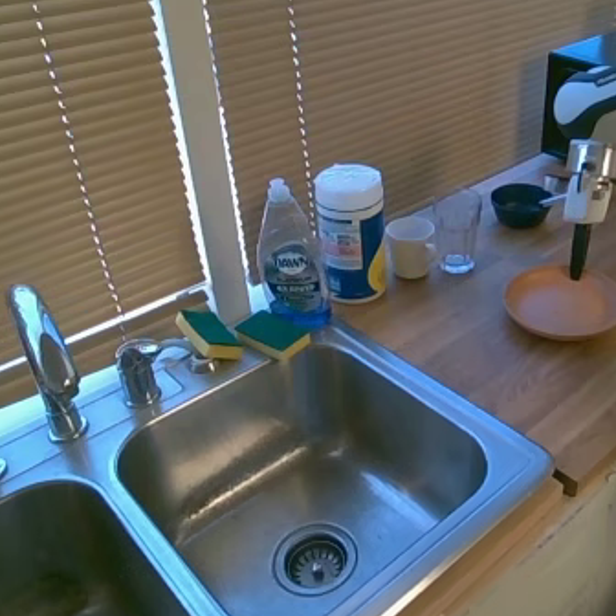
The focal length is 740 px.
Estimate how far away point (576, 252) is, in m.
1.236
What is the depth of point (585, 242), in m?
1.226
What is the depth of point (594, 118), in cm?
104.9
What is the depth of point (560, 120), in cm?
109.4
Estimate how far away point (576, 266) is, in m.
1.242
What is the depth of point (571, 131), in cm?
108.5
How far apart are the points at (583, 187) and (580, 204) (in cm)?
2.6
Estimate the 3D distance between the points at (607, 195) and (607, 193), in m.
0.004
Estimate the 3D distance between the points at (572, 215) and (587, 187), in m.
0.048
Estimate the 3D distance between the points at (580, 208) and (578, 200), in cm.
1.2
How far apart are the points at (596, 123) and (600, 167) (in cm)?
13.7
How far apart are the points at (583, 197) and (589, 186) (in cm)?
2.1
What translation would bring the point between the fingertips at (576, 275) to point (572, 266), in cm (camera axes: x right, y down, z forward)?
-0.8, -1.6, -0.8
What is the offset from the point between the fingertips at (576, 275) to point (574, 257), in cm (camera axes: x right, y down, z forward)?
-0.6, -3.1, -1.4
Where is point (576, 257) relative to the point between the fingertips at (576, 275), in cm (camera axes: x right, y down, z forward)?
-0.3, -3.1, -1.5
